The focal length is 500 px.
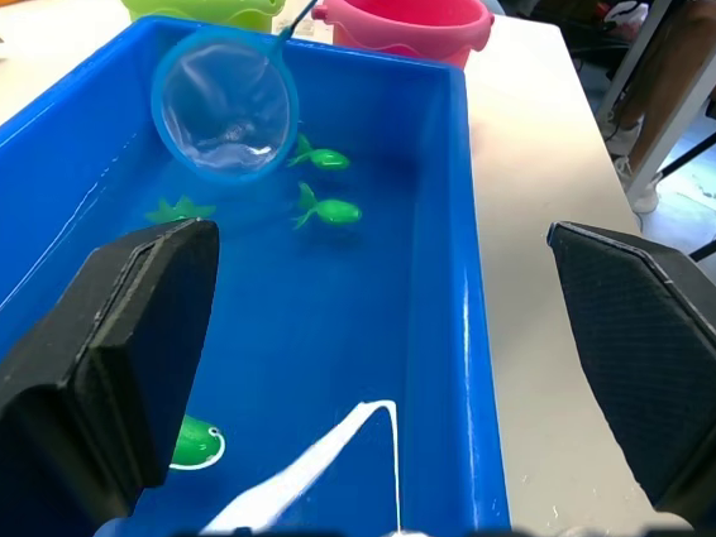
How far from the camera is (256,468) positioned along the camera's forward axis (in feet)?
0.556

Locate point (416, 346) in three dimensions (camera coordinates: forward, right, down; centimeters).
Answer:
(20.4, 2.4, 3.2)

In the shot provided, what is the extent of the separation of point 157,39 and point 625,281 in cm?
28.1

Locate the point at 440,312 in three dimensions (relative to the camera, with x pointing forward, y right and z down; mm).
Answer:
(176, 29, 16)

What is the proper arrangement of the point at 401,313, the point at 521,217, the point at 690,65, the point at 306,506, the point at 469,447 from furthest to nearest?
the point at 690,65 → the point at 521,217 → the point at 401,313 → the point at 306,506 → the point at 469,447

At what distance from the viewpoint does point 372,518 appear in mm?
162

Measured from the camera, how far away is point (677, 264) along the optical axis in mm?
70

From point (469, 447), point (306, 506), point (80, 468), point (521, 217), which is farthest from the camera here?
point (521, 217)

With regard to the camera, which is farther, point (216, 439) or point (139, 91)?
point (139, 91)

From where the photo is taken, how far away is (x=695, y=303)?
0.063 meters

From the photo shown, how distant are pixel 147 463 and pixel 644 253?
0.076 metres

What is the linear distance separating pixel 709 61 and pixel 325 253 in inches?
47.43

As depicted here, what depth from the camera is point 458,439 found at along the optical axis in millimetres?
131

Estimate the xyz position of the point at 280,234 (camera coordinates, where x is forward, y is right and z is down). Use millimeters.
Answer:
(253, -40, -17)

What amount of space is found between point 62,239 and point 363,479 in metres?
0.175

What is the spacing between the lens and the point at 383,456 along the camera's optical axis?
0.178 m

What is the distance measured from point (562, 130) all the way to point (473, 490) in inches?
15.46

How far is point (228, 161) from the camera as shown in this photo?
26.8 centimetres

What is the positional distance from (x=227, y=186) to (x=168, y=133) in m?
0.041

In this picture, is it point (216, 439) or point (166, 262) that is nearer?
point (166, 262)

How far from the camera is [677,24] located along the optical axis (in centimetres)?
119.6

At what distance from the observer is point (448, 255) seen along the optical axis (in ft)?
0.598

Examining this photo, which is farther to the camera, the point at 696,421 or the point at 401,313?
the point at 401,313
